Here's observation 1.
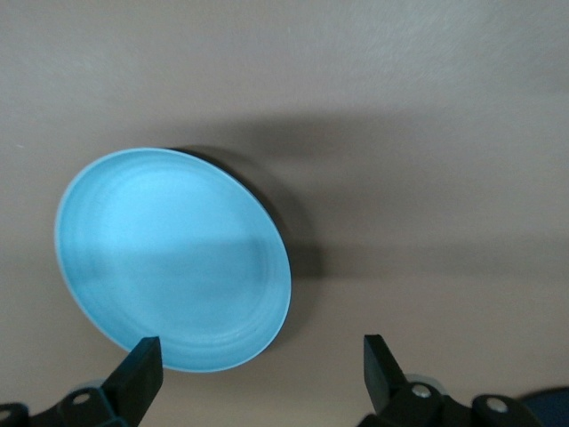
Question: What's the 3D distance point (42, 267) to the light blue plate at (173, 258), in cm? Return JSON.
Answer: {"value_cm": 14.3}

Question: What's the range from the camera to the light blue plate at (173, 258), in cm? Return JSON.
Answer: {"value_cm": 29.4}

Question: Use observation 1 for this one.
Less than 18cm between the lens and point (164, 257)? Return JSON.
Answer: {"value": false}

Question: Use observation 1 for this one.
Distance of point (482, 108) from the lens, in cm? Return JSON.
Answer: {"value_cm": 21.3}

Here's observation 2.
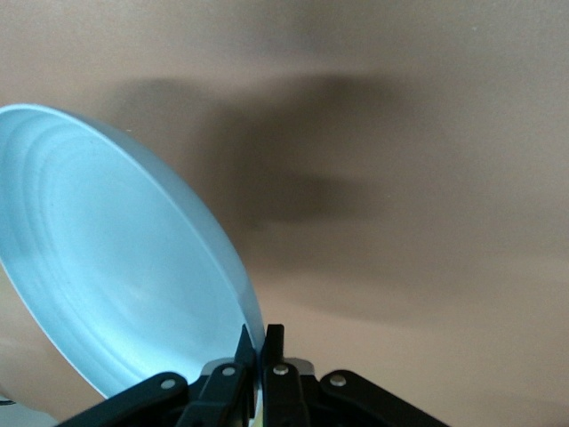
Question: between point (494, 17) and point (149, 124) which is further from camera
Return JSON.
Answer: {"value": "point (149, 124)"}

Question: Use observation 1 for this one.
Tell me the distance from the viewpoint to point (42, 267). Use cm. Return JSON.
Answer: {"value_cm": 32.8}

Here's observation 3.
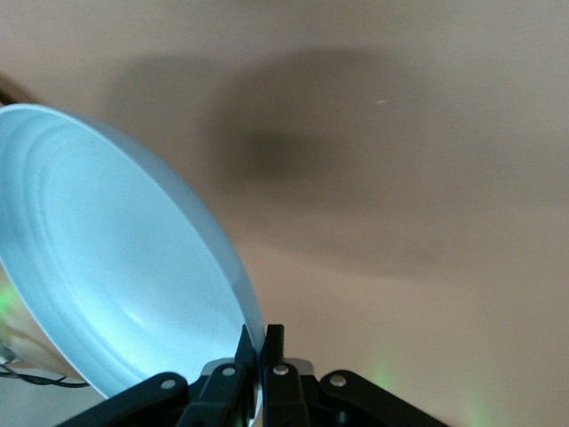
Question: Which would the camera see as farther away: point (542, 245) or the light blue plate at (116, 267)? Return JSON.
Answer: {"value": "point (542, 245)"}

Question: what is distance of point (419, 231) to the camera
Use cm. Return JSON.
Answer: {"value_cm": 29.1}

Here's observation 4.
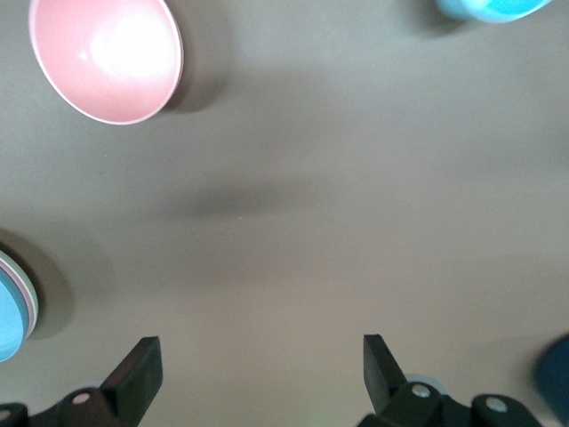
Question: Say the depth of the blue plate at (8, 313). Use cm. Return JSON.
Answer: {"value_cm": 45.8}

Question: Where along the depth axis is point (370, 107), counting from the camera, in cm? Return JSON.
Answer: {"value_cm": 36.7}

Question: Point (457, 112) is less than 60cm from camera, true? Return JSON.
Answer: {"value": true}

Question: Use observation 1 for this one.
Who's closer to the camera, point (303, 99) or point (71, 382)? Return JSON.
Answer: {"value": "point (303, 99)"}

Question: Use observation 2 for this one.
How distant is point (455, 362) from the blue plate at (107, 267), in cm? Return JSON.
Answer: {"value_cm": 28.8}

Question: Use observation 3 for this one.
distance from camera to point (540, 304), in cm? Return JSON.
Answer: {"value_cm": 30.4}

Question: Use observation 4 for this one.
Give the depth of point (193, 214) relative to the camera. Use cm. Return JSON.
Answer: {"value_cm": 43.3}

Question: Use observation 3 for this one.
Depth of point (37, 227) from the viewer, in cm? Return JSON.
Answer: {"value_cm": 19.9}

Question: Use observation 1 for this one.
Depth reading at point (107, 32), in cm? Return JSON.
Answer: {"value_cm": 24.0}

